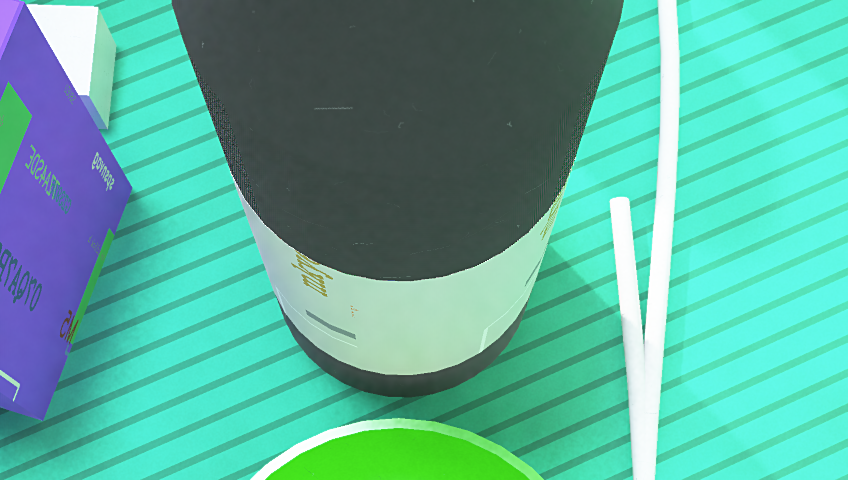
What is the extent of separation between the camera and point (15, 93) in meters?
0.378

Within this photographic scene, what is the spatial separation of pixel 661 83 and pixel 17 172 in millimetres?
233

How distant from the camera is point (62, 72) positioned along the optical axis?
16.05 inches

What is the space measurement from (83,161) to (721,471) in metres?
0.230

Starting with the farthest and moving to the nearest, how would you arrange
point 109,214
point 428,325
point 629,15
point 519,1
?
point 629,15 → point 109,214 → point 428,325 → point 519,1

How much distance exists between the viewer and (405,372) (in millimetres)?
448

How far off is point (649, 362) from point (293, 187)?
22.7 centimetres

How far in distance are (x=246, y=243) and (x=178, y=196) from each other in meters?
0.030

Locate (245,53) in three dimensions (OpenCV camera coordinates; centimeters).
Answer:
(-3.2, -3.3, 26.0)

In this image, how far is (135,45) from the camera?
0.525m

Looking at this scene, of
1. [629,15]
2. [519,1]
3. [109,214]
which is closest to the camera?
[519,1]

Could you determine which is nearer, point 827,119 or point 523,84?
point 523,84

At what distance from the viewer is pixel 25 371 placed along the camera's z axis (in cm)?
45.3

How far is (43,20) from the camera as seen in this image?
493 mm

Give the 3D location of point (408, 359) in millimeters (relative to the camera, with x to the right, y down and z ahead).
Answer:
(-5, 35, 429)

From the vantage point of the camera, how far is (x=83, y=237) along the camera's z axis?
471 mm

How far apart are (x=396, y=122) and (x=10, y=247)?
18.7cm

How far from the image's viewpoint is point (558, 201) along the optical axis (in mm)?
359

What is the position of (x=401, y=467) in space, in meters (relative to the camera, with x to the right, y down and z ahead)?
(-0.007, 0.073, 0.466)

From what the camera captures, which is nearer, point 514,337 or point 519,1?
point 519,1

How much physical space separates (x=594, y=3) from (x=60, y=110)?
20.1 centimetres

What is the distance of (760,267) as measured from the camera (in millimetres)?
504

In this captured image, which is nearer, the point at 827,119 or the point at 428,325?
the point at 428,325
